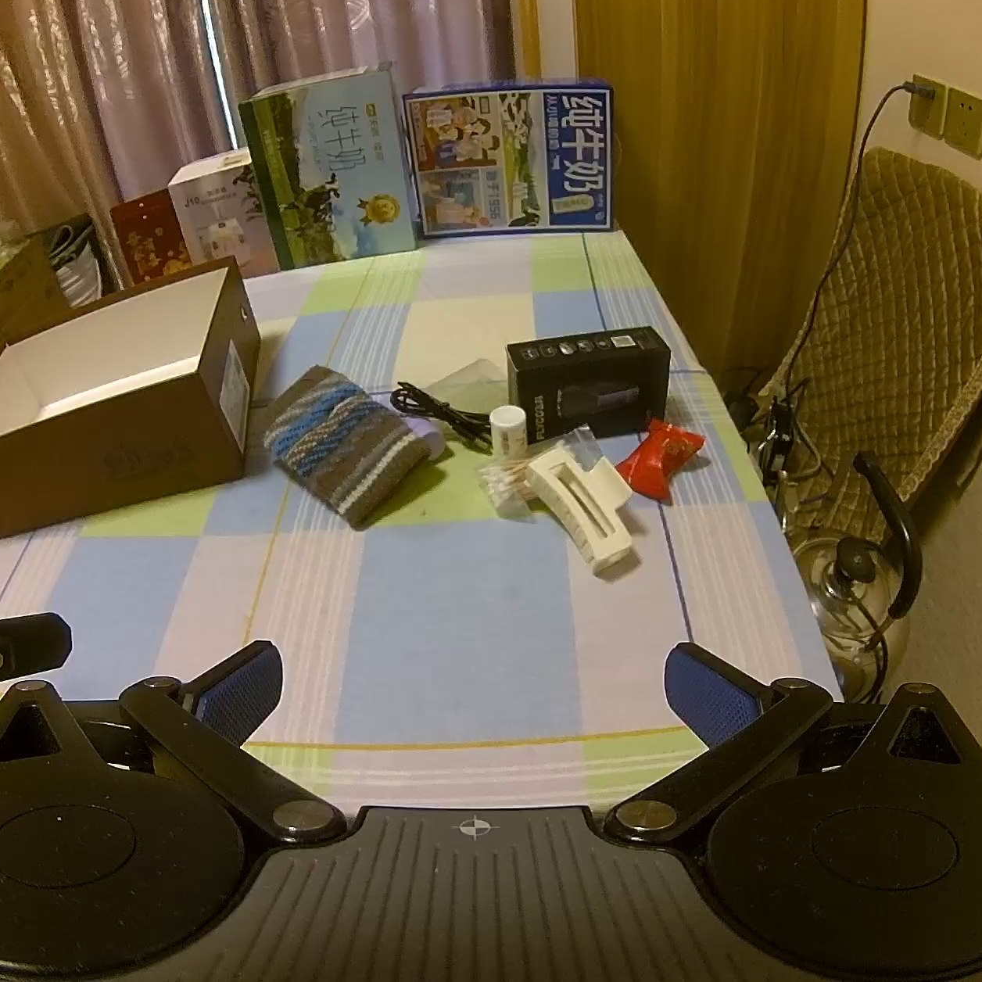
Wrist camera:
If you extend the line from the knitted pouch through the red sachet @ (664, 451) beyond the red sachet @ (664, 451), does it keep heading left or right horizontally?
right

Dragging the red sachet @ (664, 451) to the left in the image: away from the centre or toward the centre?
toward the centre

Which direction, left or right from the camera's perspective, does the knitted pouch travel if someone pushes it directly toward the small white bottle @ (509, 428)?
right

